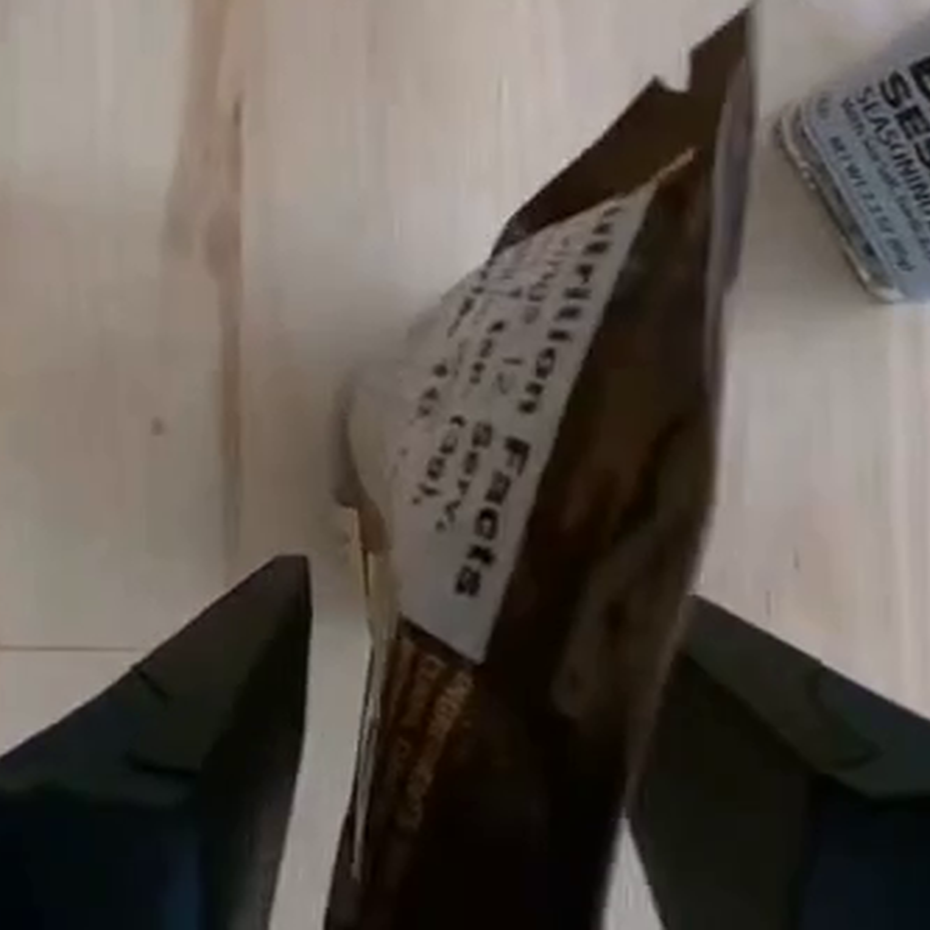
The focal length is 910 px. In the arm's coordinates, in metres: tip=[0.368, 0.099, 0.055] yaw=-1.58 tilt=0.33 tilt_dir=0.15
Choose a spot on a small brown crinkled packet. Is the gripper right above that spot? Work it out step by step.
Small brown crinkled packet: pixel (534, 417)
Where the gripper would land: (446, 584)
Gap right in the image: about 0.004 m
Gap up in the image: about 0.021 m
Image right, in the arm's axes = (cos(yaw), sin(yaw)) = (cos(-1.58), sin(-1.58)) = (-0.009, -1.000)
Image up, in the arm's axes = (-sin(yaw), cos(yaw)) = (1.000, -0.009)
Move = gap right * image right + gap up * image up = 0.004 * (-0.009, -1.000) + 0.021 * (1.000, -0.009) = (0.021, -0.004) m
Target = tip + move = (0.368, 0.099) + (0.021, -0.004) = (0.389, 0.095) m
Length of the move = sqrt(0.021^2 + (-0.004)^2) = 0.021 m
Lined up (within 0.02 m)? 0.021 >= 0.02, so no
